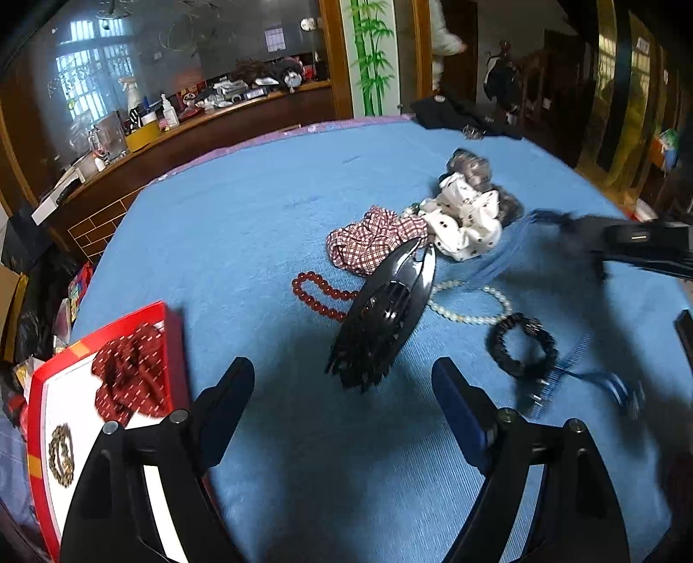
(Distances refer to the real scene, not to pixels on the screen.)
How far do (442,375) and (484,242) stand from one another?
0.142 m

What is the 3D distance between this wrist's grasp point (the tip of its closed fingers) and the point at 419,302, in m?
0.063

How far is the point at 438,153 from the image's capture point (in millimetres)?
382

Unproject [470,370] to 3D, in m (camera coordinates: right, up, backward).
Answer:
(0.087, -0.056, -0.164)

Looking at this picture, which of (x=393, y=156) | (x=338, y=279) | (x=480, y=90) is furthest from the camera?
(x=480, y=90)

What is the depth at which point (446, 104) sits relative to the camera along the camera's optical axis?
1.438 feet

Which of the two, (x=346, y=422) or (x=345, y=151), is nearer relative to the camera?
(x=346, y=422)

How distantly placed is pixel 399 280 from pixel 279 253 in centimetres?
13.6

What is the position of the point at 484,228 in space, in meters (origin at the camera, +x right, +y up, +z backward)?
(0.111, 0.049, -0.186)

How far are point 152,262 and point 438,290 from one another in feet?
1.088

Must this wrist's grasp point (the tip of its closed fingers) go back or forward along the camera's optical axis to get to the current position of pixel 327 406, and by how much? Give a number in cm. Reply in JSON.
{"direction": "forward", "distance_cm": 3.0}

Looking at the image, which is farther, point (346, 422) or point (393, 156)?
point (393, 156)

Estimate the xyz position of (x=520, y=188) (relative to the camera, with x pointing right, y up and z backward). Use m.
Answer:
(0.256, 0.148, -0.304)

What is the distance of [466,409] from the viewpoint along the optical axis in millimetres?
72

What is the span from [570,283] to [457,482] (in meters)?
0.215

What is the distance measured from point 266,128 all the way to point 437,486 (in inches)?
30.21

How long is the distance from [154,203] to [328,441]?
49.2cm

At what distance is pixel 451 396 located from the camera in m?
0.084

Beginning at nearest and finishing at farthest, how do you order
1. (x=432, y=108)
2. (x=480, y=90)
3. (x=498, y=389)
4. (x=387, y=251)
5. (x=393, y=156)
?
1. (x=498, y=389)
2. (x=387, y=251)
3. (x=393, y=156)
4. (x=432, y=108)
5. (x=480, y=90)

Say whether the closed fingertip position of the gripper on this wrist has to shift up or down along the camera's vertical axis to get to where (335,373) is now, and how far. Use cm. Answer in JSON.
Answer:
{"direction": "down", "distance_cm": 2.1}

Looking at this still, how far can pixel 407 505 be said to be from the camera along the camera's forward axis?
114mm

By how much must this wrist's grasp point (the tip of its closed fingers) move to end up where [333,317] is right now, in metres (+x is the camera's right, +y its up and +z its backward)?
(-0.008, 0.014, -0.071)

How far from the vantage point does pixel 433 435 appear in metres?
0.141

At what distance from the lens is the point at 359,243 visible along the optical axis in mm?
208

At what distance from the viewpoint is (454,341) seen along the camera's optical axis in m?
0.179

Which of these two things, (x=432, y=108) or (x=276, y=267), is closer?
(x=276, y=267)

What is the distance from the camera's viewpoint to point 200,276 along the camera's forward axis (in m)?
0.248
